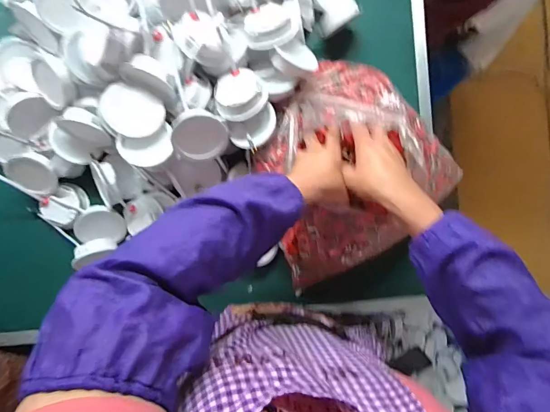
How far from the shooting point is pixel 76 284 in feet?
0.85

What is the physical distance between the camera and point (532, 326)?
325 mm

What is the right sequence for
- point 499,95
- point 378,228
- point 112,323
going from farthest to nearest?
point 499,95, point 378,228, point 112,323

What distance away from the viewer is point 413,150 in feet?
1.43

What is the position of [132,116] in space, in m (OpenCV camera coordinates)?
(-0.184, -0.116, 0.463)

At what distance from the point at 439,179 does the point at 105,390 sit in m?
0.50

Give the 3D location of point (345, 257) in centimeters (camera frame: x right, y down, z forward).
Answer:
(10.3, 7.6, 52.2)

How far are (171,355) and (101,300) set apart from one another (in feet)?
0.21

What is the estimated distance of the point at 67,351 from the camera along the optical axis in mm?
225

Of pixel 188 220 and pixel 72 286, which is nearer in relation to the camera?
pixel 72 286

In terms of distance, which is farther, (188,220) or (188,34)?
(188,34)

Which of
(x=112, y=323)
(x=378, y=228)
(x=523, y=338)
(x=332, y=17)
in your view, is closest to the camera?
(x=112, y=323)

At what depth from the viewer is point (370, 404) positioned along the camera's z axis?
289 millimetres

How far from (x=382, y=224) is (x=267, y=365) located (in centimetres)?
27.6

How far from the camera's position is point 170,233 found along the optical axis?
31.2 centimetres

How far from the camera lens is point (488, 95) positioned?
1.47 meters

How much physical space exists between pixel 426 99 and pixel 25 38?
0.65 meters

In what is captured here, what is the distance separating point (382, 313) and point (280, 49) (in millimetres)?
795

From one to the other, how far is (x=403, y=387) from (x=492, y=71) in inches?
60.37

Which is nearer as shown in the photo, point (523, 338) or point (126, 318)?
point (126, 318)

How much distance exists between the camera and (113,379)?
0.22 meters

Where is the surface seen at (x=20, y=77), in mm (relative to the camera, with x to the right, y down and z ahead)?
(-371, -187, 522)

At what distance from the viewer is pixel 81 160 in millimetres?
546
